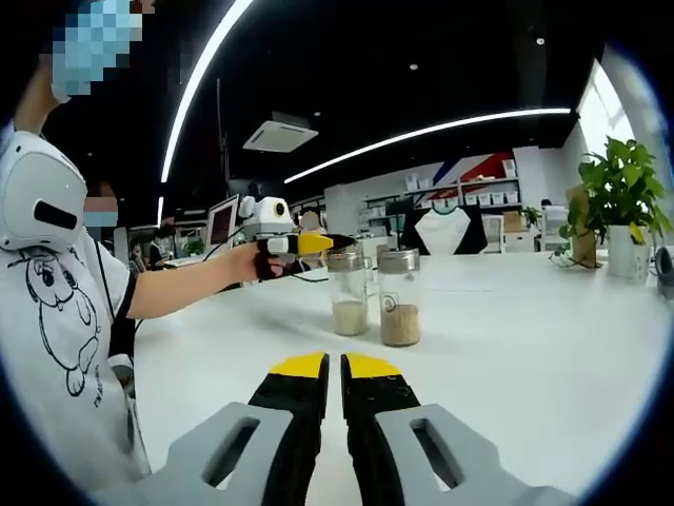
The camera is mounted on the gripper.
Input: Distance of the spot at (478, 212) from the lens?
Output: Around 96.0 cm.
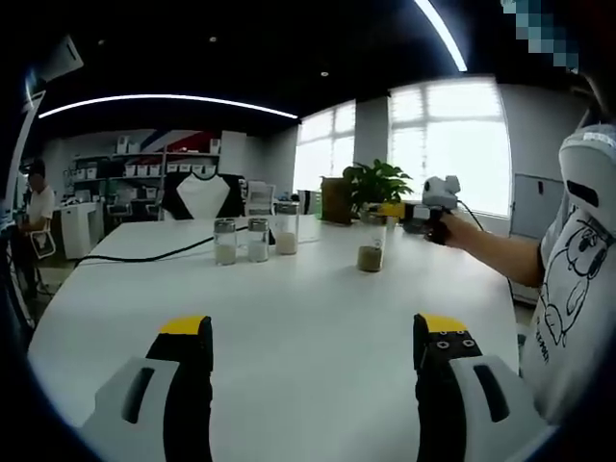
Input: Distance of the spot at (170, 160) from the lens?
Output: Around 375.5 cm.
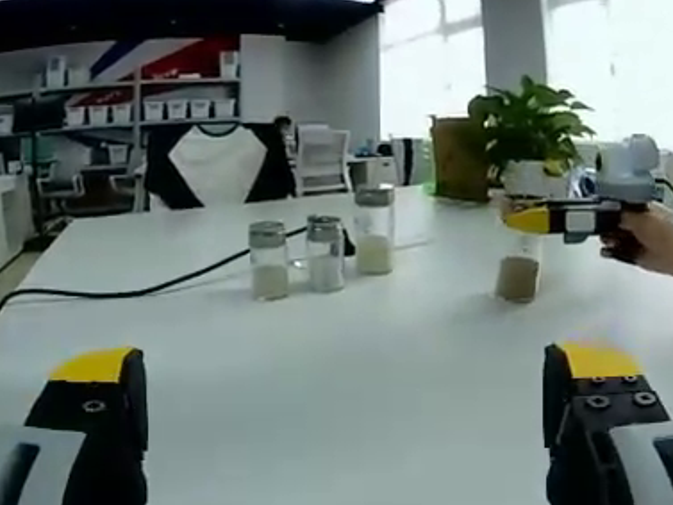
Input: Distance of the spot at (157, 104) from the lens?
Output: Around 430.8 cm.
